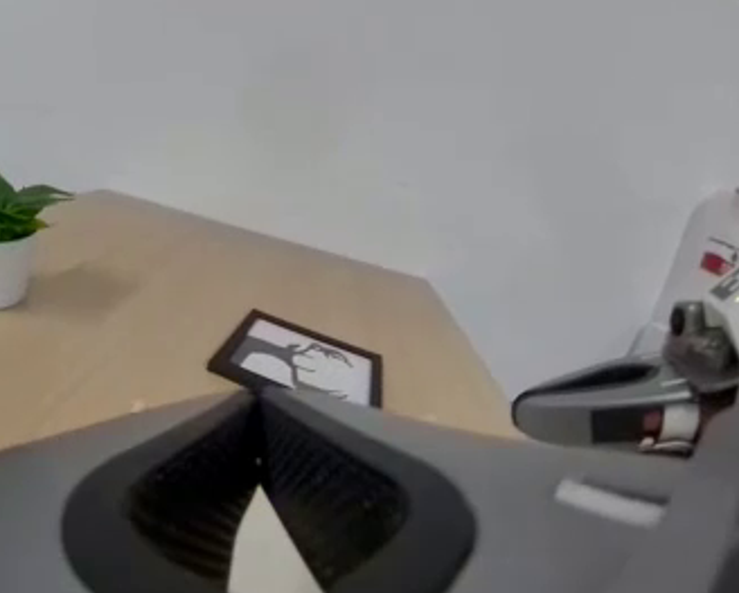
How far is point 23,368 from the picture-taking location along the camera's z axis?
219 mm

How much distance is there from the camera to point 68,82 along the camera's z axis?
23.57 inches

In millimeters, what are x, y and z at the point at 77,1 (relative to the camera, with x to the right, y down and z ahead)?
(-787, -867, 500)

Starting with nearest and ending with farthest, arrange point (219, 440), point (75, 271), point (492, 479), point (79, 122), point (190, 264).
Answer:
point (492, 479) < point (219, 440) < point (75, 271) < point (190, 264) < point (79, 122)

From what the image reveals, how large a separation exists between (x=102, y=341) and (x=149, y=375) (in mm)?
76

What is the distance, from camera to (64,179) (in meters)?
0.713

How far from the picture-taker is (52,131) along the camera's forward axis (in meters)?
0.646

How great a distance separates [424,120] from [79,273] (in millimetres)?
848

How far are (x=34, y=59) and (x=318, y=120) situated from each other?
957mm

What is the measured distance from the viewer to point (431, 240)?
0.962 m

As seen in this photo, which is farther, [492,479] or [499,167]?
[499,167]

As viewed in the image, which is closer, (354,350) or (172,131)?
(354,350)

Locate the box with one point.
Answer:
(273, 571)

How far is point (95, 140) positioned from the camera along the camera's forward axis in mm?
690

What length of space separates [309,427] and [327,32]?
0.917m

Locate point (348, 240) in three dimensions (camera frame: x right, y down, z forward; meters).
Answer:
(-0.054, -0.151, 0.927)

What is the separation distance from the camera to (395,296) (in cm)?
80.1

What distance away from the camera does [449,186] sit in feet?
2.984
